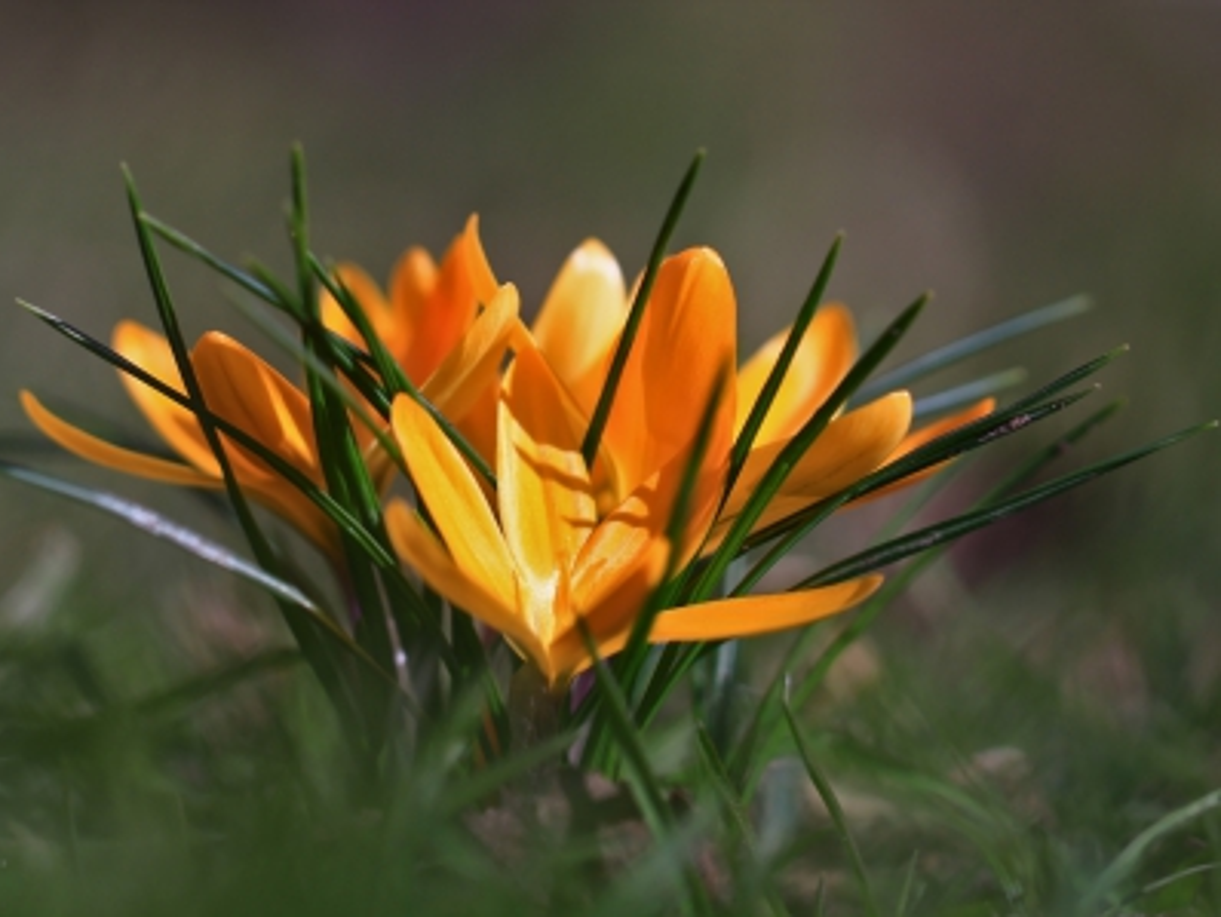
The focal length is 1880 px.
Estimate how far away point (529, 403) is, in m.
0.23
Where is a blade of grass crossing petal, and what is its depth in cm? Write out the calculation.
Location: (338, 433)
Endpoints: (296, 145), (394, 673)
Apparent size = √((394 - 296)² + (673 - 145)²) = 537 px
Physical size ≈ 6.4 cm
Depth = focal length · physical size / apparent size = 1880 · 6.4 / 537 = 22.4 cm
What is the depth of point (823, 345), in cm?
27.1
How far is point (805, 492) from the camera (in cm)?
21.6
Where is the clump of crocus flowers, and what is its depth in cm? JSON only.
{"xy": [526, 464], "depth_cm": 21.9}
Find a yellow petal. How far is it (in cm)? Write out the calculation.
Location: (541, 486)
Endpoints: (535, 351), (547, 639)
Apparent size = √((547 - 535)² + (639 - 351)²) = 288 px
Physical size ≈ 3.4 cm
Depth = focal length · physical size / apparent size = 1880 · 3.4 / 288 = 22.2 cm
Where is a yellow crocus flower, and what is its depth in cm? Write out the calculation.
Location: (566, 513)
Endpoints: (461, 605), (731, 360)
Apparent size = √((731 - 461)² + (605 - 360)²) = 365 px
Physical size ≈ 4.2 cm
Depth = focal length · physical size / apparent size = 1880 · 4.2 / 365 = 21.6 cm
